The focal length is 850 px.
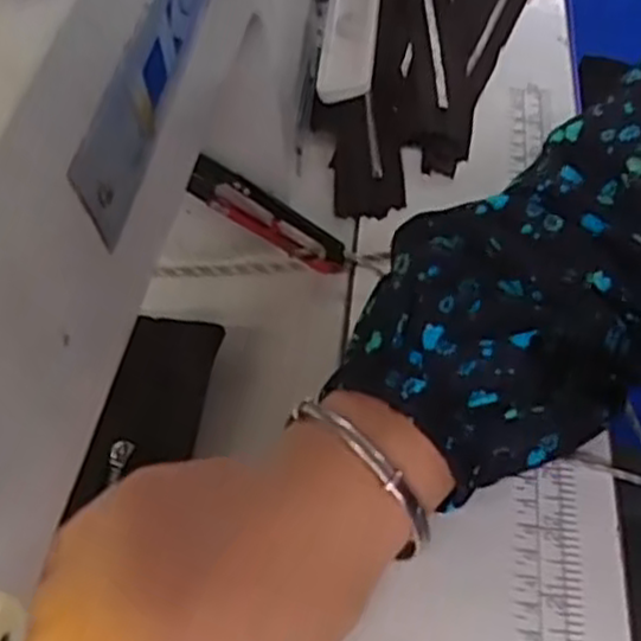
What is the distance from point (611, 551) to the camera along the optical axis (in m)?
0.323

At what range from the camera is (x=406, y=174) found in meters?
0.433

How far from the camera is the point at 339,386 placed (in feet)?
0.989

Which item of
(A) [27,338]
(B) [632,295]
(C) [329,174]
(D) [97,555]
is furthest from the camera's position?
(C) [329,174]

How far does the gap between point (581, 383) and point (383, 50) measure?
253 millimetres

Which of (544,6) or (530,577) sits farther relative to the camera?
(544,6)

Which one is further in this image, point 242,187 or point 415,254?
point 242,187

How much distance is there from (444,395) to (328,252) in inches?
4.92

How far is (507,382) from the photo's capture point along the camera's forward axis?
0.285m

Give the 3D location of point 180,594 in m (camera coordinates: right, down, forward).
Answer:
(-0.042, 0.083, 0.260)

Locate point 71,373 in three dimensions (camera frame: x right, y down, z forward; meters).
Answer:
(-0.050, 0.011, 0.172)

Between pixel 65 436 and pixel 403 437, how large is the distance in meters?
0.139

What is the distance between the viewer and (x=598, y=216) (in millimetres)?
318

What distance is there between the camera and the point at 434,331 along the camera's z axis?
29.2 centimetres

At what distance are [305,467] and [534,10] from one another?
0.345 meters

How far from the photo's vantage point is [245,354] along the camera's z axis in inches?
14.95

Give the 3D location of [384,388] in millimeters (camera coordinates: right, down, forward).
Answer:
(22, 23, 289)

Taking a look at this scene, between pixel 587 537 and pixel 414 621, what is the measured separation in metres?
0.075

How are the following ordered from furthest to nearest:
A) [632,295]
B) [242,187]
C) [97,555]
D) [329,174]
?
[329,174] → [242,187] → [632,295] → [97,555]

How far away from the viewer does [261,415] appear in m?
0.362

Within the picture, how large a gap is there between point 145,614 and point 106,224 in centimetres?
13.2

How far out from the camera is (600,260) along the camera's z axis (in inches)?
12.21

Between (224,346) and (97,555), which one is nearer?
(97,555)
